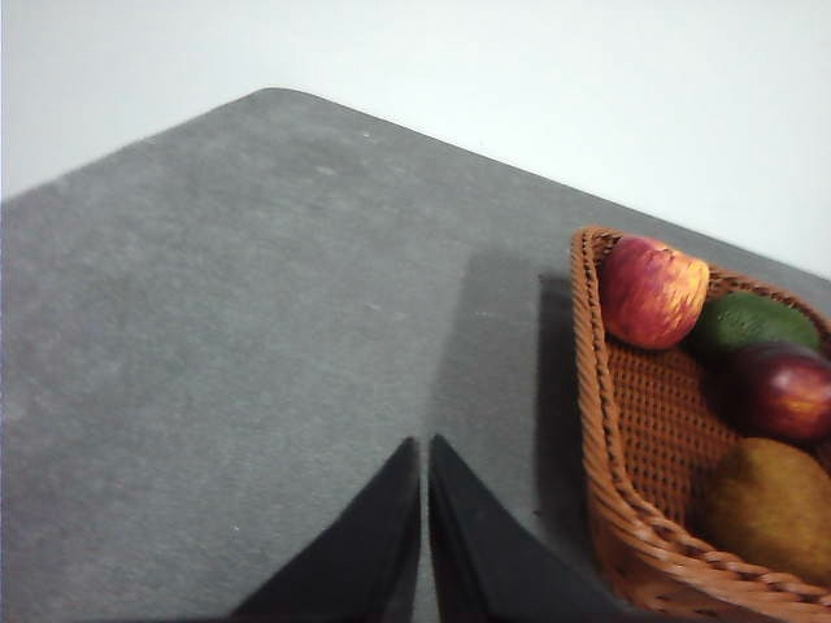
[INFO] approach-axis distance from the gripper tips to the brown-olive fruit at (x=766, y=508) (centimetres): 10
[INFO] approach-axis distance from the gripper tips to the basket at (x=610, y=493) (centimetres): 7
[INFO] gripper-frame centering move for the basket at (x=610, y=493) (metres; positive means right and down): [+0.07, +0.06]
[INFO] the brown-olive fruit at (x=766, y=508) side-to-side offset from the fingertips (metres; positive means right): +0.14
